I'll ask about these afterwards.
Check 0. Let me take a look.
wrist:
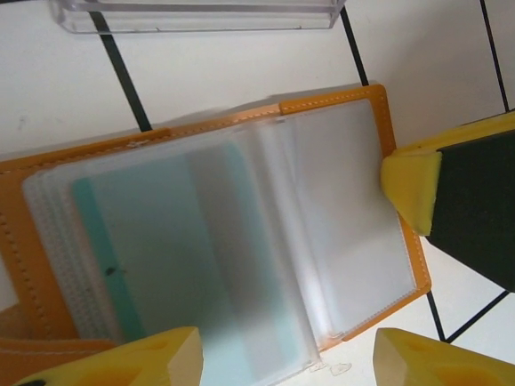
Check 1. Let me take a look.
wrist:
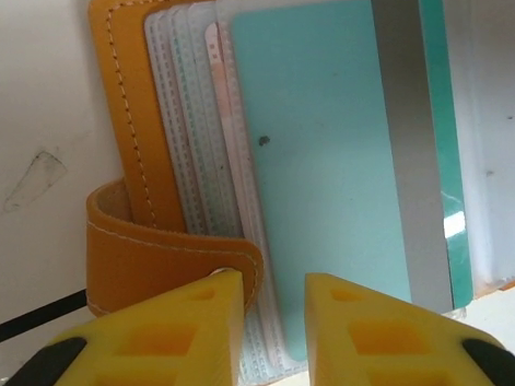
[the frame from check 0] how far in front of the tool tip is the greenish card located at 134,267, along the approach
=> approx. 2.3 cm
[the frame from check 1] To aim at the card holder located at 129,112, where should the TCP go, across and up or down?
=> left: 3.2 cm, up: 3.4 cm
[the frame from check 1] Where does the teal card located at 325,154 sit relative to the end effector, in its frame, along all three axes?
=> right: 1.2 cm, up: 2.2 cm, forward: 2.2 cm
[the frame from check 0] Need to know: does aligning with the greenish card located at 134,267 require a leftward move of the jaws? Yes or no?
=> yes
